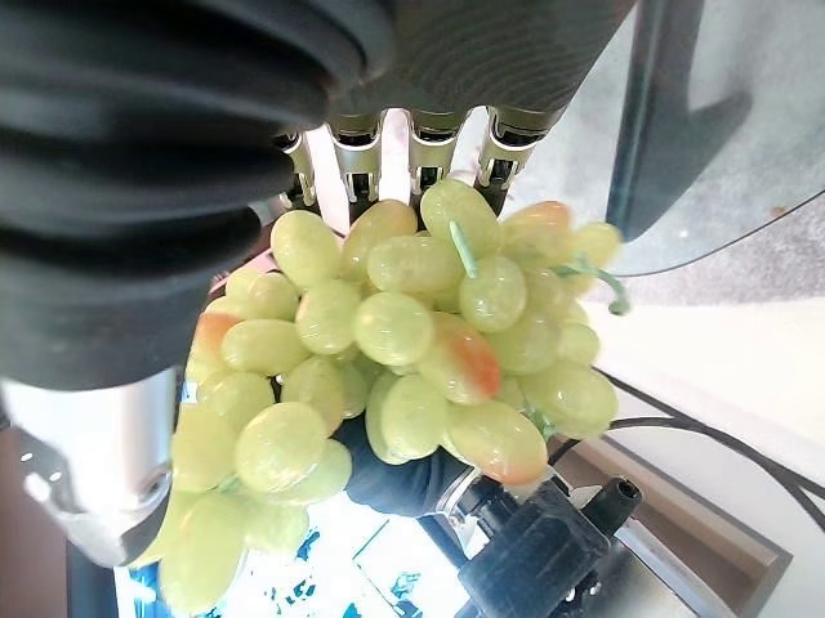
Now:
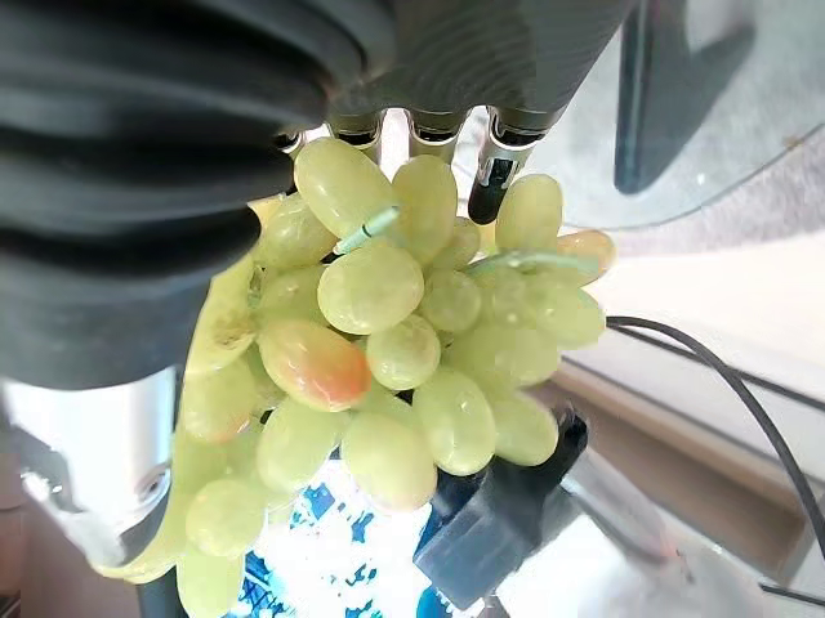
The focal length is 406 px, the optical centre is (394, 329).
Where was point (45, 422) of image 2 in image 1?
on the gripper
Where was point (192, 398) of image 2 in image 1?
hidden
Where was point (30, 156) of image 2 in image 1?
on the gripper
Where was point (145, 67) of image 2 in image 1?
on the gripper
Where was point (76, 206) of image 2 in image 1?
on the gripper
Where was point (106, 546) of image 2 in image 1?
on the gripper
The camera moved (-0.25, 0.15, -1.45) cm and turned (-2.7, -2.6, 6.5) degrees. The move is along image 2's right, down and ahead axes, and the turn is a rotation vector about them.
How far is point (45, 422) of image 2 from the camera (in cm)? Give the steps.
In image 1: it moves with the camera, so can't triangulate
Depth by eye: about 5.9 cm
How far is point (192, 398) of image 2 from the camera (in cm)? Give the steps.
In image 1: hidden, so can't triangulate
Depth by eye: about 10.7 cm
